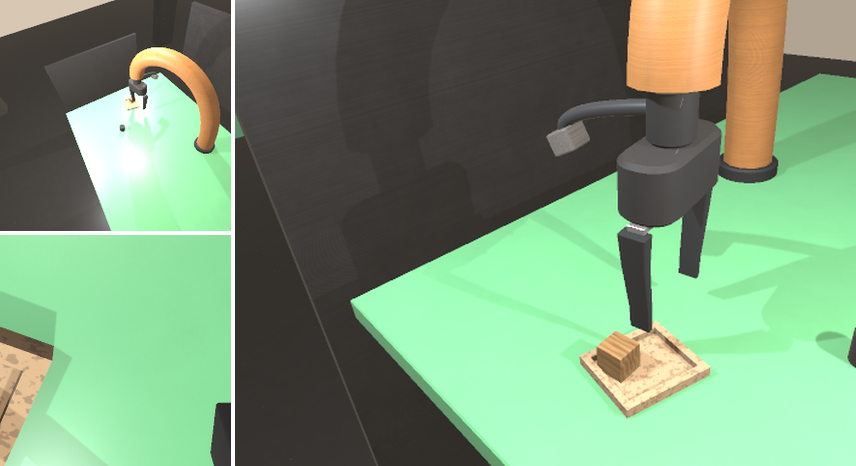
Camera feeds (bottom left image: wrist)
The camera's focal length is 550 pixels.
Input: what is distance of the point at 160,276 to the camera
Roughly is fine.
Output: About 186 mm.
Input: Tell me the distance from the camera to the point at 137,448. Roughly is fine.
Output: I'd estimate 223 mm.
Input: Distance of the point at 171,424 from camera < 100 mm? Return a boolean.
Output: false
Input: Where along the depth axis is the point at 124,399, counting from the camera? Roughly is fine.
Output: That's 211 mm.
Input: Say the depth of the point at 67,283. Roughly is fine.
Output: The depth is 185 mm.
